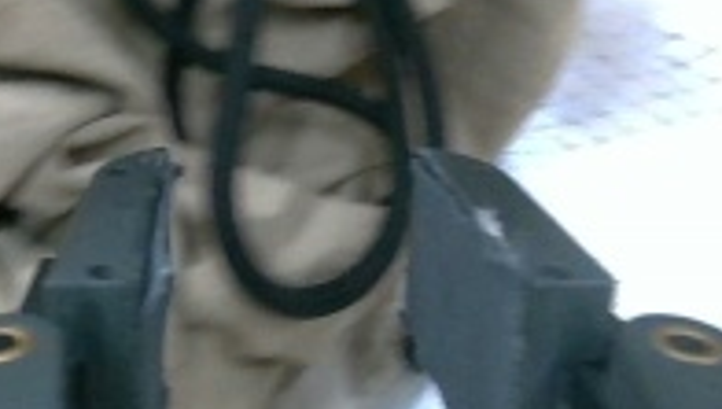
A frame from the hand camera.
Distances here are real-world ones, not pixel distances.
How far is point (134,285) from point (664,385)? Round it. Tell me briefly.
Point (134,285) and point (664,385) sit about 4 cm from each other.
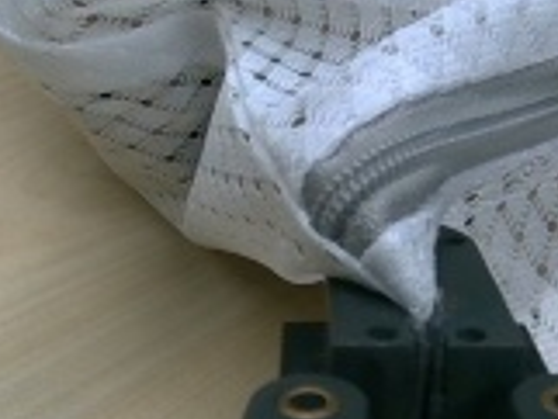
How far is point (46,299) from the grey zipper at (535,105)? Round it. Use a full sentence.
Point (46,299) and the grey zipper at (535,105) sit about 12 cm from each other.
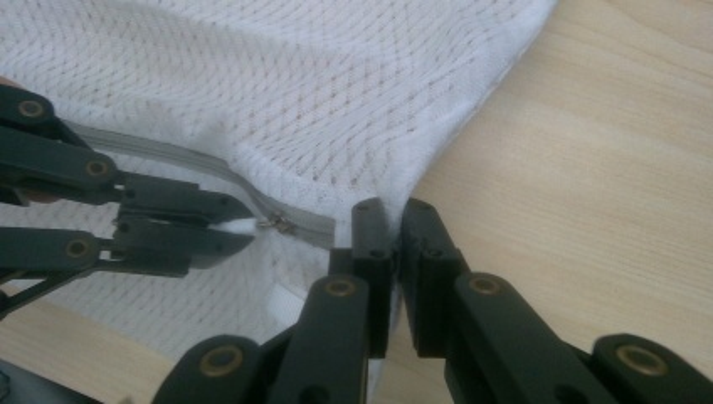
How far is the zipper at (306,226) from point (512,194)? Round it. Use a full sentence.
The zipper at (306,226) and point (512,194) sit about 9 cm from each other.
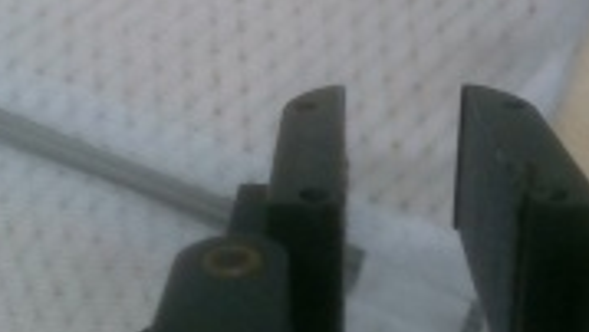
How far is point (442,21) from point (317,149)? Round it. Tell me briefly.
Point (442,21) and point (317,149) sit about 8 cm from each other.
